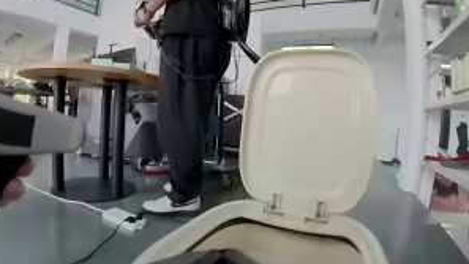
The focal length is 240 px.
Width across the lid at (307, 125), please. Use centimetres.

18.5 centimetres

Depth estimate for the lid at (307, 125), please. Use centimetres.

33.2 centimetres

